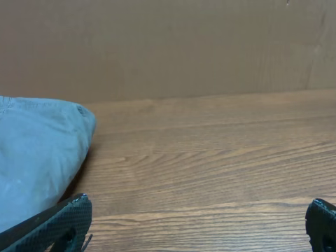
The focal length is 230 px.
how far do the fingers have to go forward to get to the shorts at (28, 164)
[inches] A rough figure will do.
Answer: It's 5 inches.
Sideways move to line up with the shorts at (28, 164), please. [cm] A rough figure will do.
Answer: Looks like 19 centimetres left.
